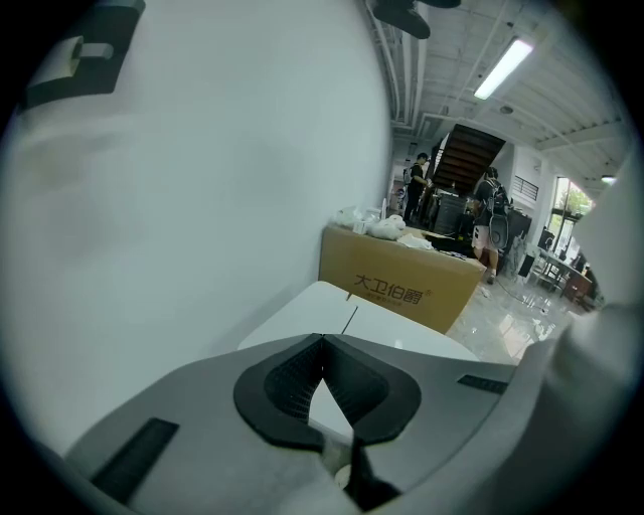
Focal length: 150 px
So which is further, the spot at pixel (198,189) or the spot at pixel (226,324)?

The spot at pixel (226,324)

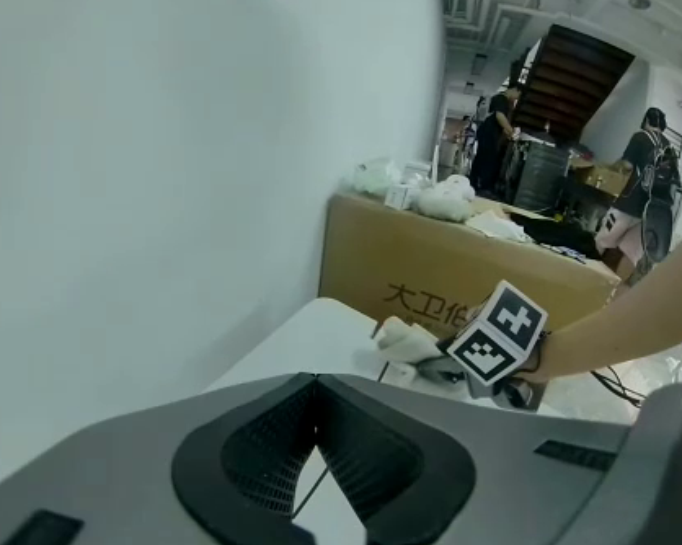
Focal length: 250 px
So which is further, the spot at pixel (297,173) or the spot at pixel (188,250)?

The spot at pixel (297,173)

